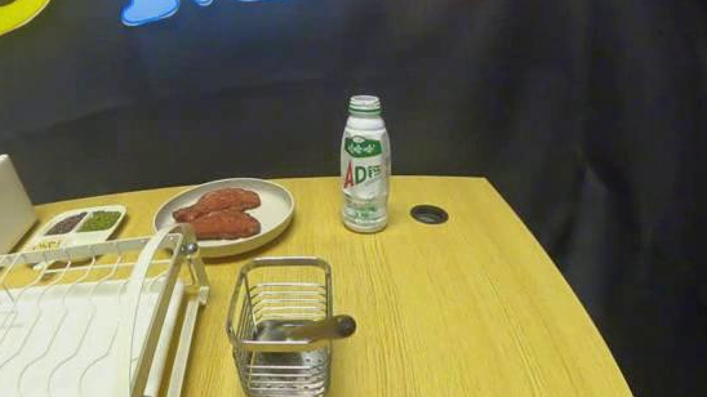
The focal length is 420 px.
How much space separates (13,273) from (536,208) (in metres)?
0.96

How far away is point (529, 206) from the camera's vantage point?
2.726 ft

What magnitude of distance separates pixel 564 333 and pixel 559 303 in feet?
0.17

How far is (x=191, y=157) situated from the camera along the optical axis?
72.8cm

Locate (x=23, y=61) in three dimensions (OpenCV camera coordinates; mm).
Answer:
(-583, -368, 596)

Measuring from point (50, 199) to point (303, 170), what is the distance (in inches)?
20.94

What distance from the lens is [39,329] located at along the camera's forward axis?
0.35m

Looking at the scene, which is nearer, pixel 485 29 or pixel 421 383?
pixel 421 383

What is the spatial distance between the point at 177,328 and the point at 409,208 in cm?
39.0

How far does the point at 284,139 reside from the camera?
2.365 ft

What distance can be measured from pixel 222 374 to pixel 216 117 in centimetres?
52.1

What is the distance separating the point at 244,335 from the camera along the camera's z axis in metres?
0.30

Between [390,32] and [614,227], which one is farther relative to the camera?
[614,227]

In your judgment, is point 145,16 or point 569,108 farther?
point 569,108

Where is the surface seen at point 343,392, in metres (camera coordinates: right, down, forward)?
(-0.004, 0.177, 0.306)

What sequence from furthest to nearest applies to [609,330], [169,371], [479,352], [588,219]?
[588,219] > [609,330] > [479,352] > [169,371]

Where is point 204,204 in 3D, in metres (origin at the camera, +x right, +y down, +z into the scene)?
(-0.218, 0.004, 0.603)

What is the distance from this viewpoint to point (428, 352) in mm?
352

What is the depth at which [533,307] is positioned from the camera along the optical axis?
414mm

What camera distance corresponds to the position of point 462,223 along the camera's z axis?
0.59 metres

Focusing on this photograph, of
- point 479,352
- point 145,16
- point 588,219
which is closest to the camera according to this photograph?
point 479,352

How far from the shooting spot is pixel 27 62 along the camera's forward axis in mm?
598

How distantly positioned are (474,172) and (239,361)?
0.63 m
